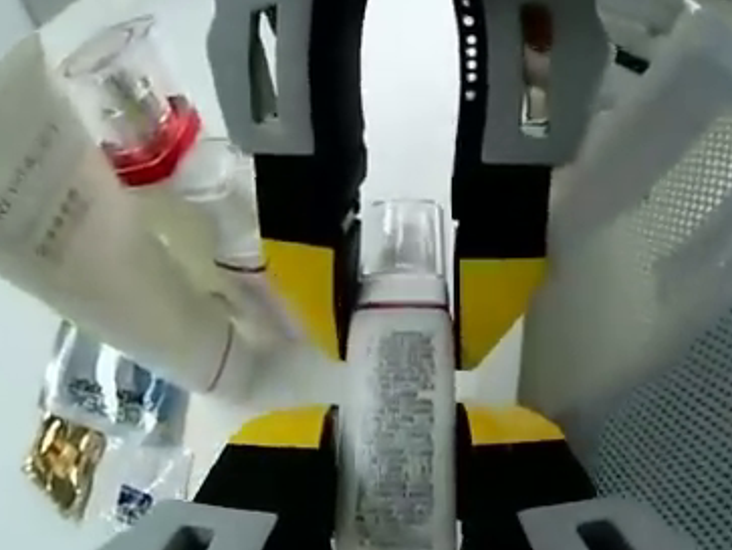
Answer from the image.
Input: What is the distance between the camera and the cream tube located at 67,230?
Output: 99 mm
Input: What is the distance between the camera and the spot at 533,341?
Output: 213 mm
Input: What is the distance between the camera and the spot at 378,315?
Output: 111 mm
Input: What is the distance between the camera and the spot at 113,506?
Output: 183 mm
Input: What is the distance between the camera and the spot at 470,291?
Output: 101 mm
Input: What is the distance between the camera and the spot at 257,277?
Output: 158 mm
